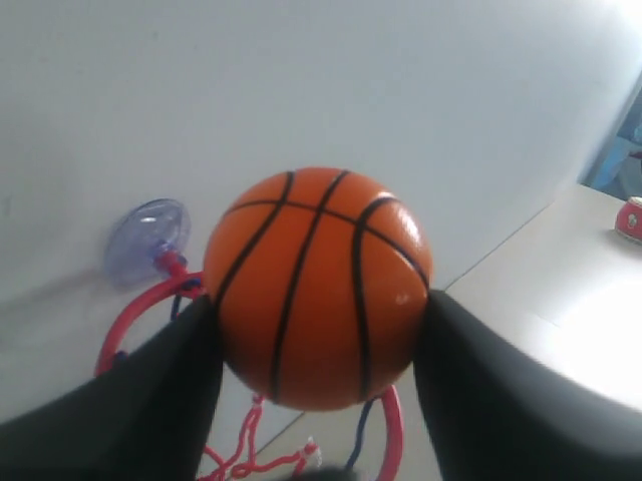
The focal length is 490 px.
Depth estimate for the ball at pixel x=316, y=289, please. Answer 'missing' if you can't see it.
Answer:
10.1 cm.
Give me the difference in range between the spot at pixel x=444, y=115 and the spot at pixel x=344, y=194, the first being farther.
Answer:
30.0 cm.
